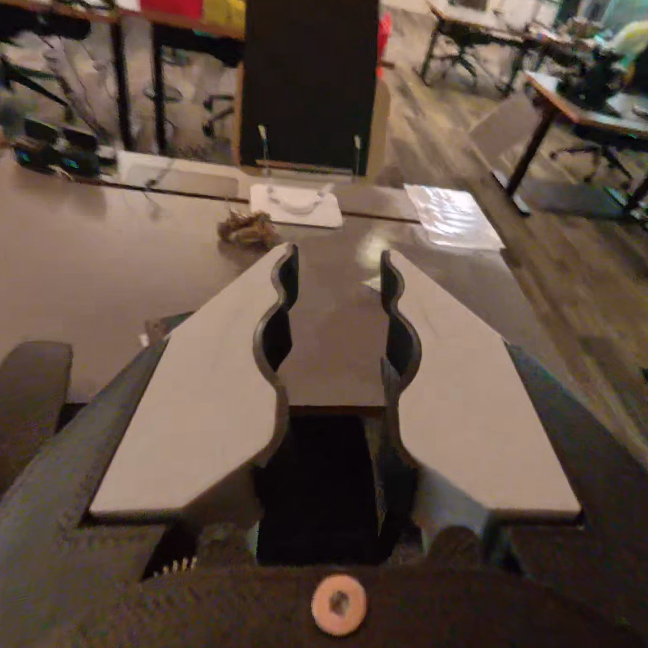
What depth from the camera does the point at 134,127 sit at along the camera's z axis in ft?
8.940

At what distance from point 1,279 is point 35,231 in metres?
0.143

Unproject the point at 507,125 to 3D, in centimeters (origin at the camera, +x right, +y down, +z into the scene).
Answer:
(126.6, -137.3, 293.7)

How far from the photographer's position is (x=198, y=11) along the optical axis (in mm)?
1880

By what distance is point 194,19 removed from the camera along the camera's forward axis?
1.882 metres

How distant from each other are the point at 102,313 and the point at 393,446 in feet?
2.692

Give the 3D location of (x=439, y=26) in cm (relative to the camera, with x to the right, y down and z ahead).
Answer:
(118.7, -305.8, 434.2)

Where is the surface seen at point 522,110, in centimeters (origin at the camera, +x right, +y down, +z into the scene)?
(133.3, -144.0, 284.5)

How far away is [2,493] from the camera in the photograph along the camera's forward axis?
0.513 meters

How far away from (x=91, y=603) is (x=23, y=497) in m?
0.022

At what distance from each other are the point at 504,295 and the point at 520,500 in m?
1.075

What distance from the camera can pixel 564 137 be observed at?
4.208 metres

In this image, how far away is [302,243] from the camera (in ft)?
3.418

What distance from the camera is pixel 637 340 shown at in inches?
86.30

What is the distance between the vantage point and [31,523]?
0.217 ft

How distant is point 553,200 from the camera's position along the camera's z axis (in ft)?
10.278

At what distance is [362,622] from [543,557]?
0.083ft
